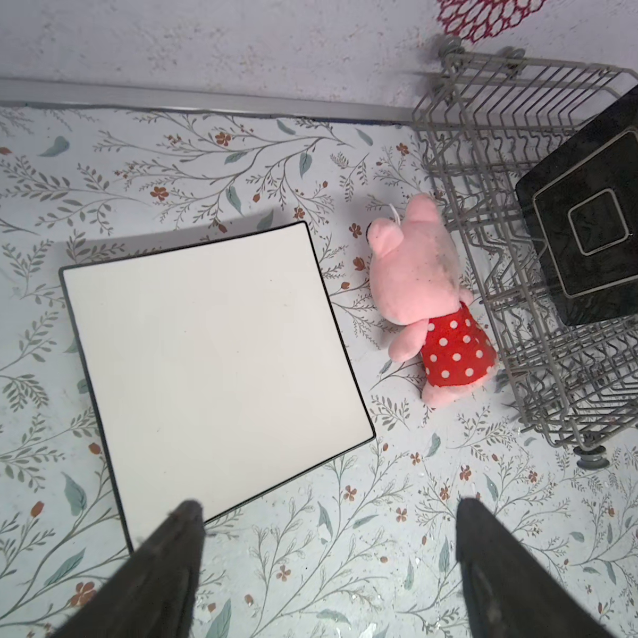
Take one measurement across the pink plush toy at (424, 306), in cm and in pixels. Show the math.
Physical size ≈ 18.3 cm
Edges: (391, 221), (459, 396)
Size in pixels = sqrt((459 - 391)^2 + (396 - 221)^2) = 188 px
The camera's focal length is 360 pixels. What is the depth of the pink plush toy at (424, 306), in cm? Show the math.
Distance = focal length * physical size / size in pixels = 360 * 18.3 / 188 = 35.0 cm
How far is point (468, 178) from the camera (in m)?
0.523
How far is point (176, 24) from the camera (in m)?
0.345
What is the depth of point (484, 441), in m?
0.431
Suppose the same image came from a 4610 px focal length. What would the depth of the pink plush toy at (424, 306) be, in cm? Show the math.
Distance = focal length * physical size / size in pixels = 4610 * 18.3 / 188 = 448.7 cm
